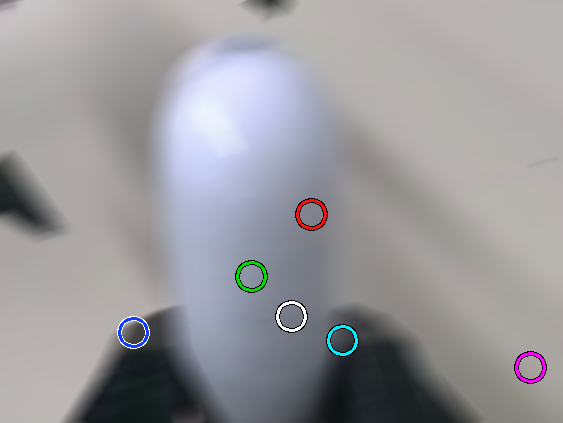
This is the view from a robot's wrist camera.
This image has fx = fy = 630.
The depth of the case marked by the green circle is 6.8 cm.
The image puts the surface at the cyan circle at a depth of 8.0 cm.
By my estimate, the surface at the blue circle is 7.8 cm from the camera.
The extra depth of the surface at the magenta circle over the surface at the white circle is 13.2 cm.
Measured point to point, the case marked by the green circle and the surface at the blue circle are 2.1 cm apart.
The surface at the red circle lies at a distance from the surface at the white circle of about 1.2 cm.
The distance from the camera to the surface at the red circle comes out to 6.9 cm.
